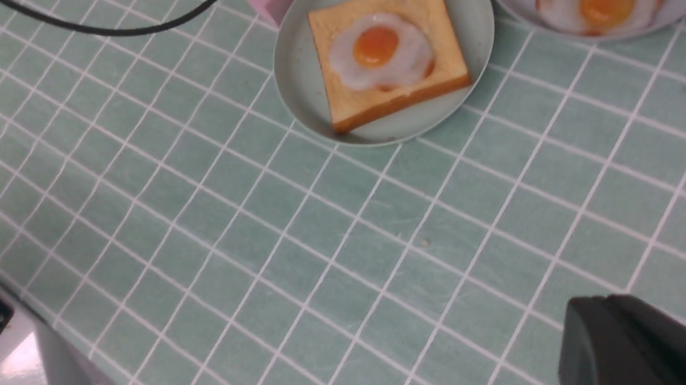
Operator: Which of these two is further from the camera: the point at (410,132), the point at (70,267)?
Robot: point at (70,267)
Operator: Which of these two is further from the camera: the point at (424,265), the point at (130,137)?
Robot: point at (130,137)
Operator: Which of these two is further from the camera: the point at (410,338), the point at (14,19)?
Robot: point at (14,19)
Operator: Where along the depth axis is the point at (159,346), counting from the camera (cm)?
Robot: 48.2
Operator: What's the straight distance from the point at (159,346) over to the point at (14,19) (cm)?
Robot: 44.9
